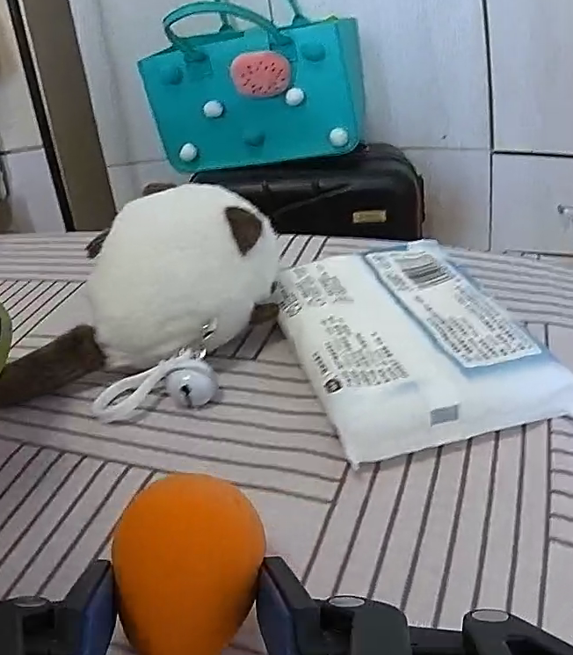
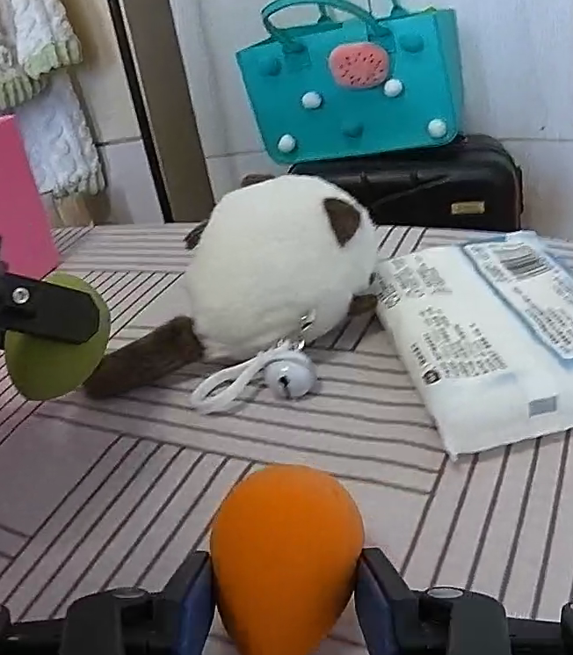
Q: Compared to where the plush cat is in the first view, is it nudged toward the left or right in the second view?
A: right
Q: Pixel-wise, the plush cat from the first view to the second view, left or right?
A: right
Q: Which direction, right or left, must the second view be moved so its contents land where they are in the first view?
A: left
